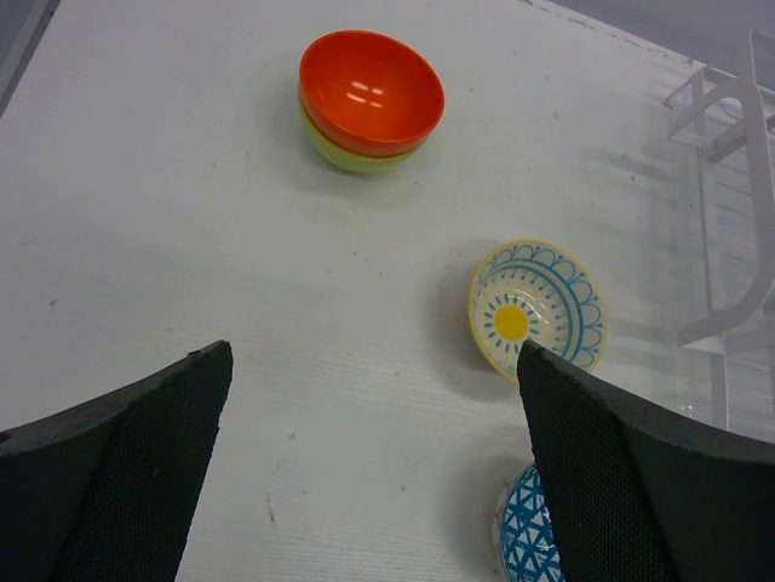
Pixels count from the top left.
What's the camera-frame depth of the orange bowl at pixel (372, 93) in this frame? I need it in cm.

approx. 39.2 cm

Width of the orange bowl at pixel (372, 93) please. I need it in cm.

approx. 11.2 cm

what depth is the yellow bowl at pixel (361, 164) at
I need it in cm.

approx. 36.8 cm

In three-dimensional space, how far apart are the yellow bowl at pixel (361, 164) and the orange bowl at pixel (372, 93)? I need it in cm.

approx. 7.0 cm

